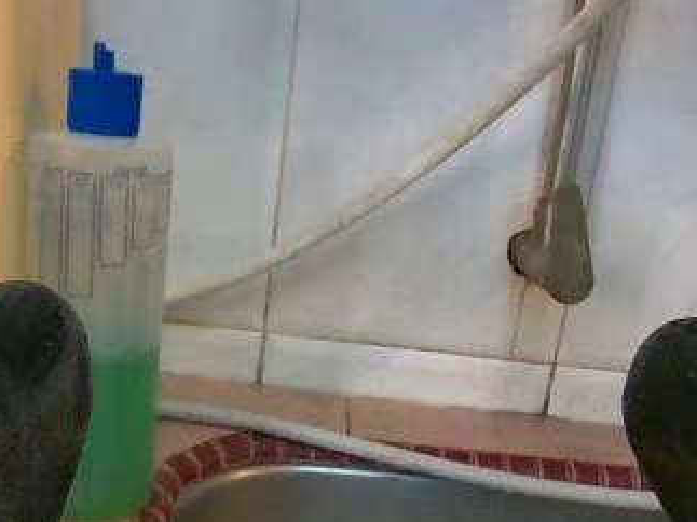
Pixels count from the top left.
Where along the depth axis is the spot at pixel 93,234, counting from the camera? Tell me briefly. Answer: From the viewpoint of this photo, the spot at pixel 93,234 is 34.5 cm away.
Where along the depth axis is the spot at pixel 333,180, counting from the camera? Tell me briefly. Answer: From the viewpoint of this photo, the spot at pixel 333,180 is 53.3 cm away.
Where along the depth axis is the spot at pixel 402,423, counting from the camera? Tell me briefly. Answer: From the viewpoint of this photo, the spot at pixel 402,423 is 53.2 cm away.
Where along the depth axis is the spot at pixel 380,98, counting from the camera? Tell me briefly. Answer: From the viewpoint of this photo, the spot at pixel 380,98 is 52.4 cm away.
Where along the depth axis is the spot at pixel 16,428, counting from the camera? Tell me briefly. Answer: From the viewpoint of this photo, the spot at pixel 16,428 is 7.6 cm away.
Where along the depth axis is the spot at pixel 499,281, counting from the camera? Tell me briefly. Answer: From the viewpoint of this photo, the spot at pixel 499,281 is 55.0 cm away.
